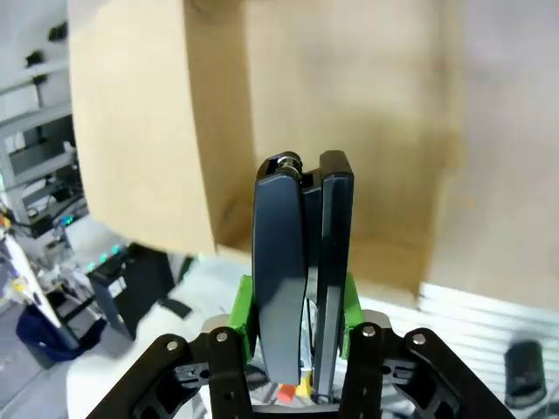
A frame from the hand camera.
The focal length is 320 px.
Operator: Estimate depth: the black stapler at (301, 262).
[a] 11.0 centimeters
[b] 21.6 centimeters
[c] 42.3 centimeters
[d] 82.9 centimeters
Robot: a
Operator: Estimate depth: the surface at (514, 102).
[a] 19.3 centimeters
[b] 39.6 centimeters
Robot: a
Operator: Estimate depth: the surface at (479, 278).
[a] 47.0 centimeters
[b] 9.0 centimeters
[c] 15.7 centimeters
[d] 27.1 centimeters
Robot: d
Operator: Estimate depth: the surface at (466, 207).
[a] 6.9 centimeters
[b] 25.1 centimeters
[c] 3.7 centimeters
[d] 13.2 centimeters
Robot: b
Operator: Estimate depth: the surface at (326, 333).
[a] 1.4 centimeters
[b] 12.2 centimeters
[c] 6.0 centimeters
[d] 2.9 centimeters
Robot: b
